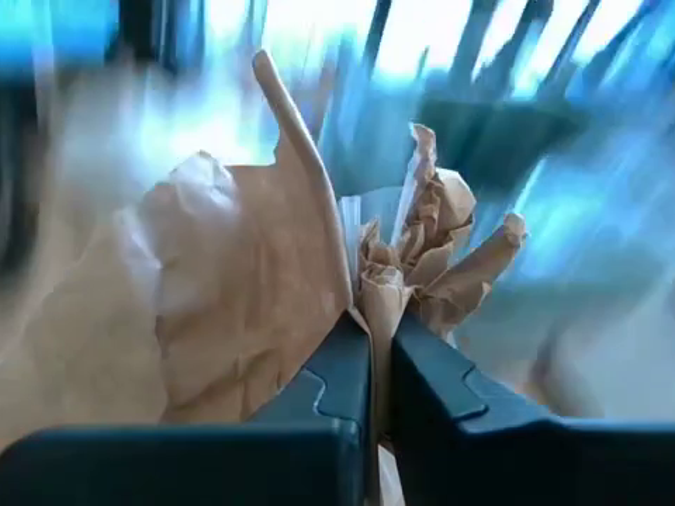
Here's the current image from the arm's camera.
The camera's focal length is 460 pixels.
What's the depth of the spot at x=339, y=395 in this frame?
About 0.064 meters.
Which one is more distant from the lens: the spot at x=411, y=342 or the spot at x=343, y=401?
The spot at x=411, y=342.
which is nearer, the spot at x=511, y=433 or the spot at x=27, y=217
The spot at x=511, y=433.
